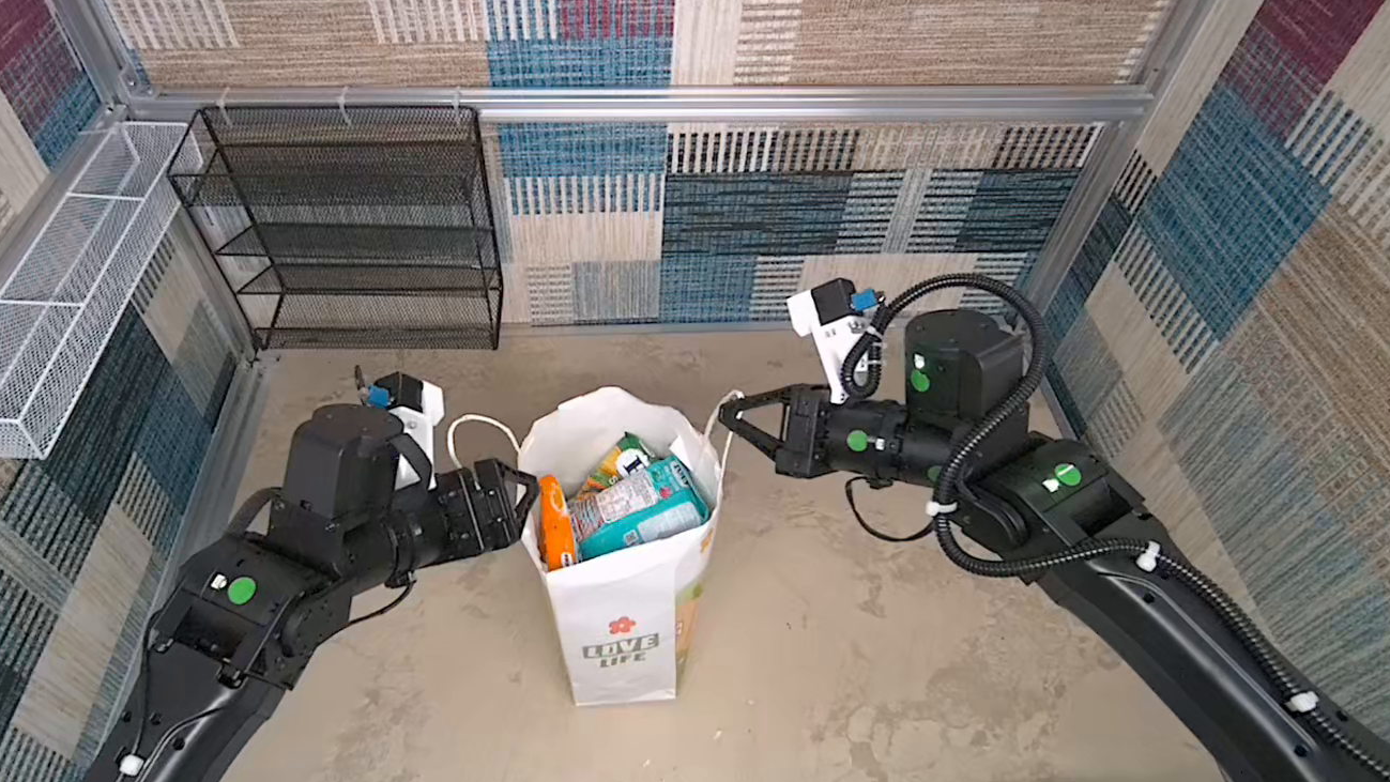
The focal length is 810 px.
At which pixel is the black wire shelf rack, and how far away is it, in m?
(333, 227), 1.124 m
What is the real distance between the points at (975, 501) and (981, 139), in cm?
73.3
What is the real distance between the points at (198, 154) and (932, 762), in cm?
105.6
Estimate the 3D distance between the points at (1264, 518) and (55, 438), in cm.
115.1
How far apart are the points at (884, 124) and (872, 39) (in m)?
0.130
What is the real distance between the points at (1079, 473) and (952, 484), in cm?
7.4
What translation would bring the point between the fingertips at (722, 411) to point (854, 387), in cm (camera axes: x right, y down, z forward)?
8.5, -1.8, -8.2
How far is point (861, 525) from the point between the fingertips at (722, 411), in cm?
14.5
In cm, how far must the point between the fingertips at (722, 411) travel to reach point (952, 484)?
21.2
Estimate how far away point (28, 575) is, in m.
0.791
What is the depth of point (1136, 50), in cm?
96.2
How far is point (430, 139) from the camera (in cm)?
102.2
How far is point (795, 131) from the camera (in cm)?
104.6
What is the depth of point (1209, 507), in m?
0.910
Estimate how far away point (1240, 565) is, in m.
0.863
